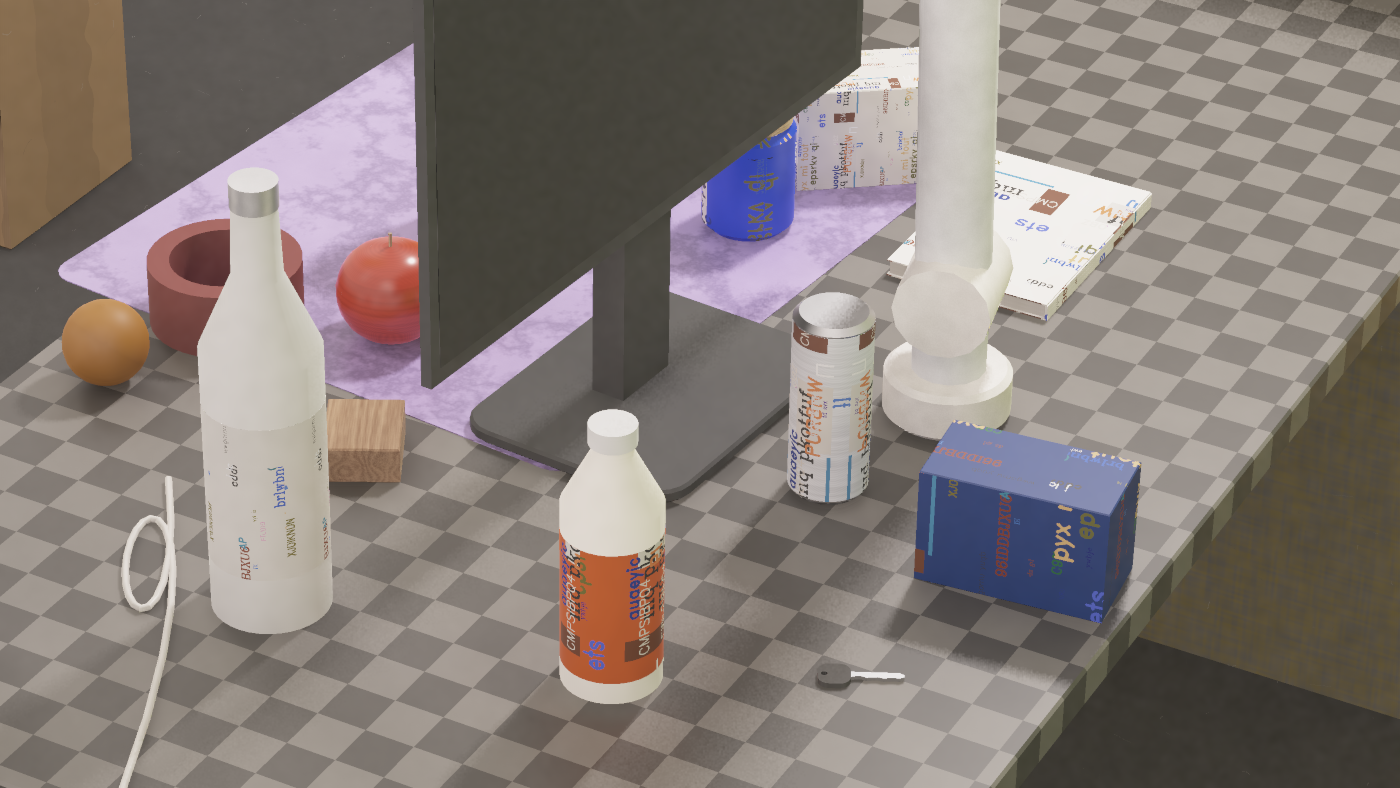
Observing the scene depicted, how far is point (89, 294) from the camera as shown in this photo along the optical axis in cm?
430.5

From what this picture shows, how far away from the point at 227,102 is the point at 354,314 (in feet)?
5.88

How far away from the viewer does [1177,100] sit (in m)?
3.24

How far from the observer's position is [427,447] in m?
2.82

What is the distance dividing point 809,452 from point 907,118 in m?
0.43

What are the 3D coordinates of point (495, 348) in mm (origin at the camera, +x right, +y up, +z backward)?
(-140, 31, -2926)

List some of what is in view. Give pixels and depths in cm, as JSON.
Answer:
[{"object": "key", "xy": [844, 676], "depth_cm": 260.8}, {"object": "can", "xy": [830, 398], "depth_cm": 272.3}]

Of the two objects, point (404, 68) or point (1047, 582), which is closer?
point (1047, 582)

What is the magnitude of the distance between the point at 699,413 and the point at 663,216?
5.27 inches

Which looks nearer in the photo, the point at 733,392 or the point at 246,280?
the point at 246,280

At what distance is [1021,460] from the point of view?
267.1 cm

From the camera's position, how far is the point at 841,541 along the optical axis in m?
2.74

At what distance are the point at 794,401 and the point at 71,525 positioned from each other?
47.0 cm

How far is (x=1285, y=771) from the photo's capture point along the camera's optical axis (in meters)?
3.67

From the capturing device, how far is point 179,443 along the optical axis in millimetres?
2821

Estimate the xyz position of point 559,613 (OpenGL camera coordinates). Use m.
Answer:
(-0.085, -0.133, -2.586)

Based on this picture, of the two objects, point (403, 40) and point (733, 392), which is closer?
point (733, 392)

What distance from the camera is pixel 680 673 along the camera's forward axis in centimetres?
261.4
